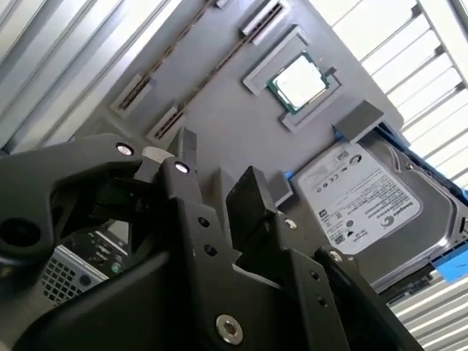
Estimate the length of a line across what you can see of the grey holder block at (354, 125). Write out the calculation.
True size ≈ 3.2 cm
Endpoints: (343, 136), (375, 108)
Apparent size = √((375 - 343)² + (136 - 108)²) = 43 px
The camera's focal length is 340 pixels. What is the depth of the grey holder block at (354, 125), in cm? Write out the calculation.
Depth = focal length × true size / apparent size = 340 × 3.2 / 43 = 25.3 cm
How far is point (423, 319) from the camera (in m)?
0.418
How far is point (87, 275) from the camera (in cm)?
30.0
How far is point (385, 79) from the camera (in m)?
0.282
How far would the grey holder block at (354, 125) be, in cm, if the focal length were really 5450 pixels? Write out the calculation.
Depth = focal length × true size / apparent size = 5450 × 3.2 / 43 = 405.6 cm
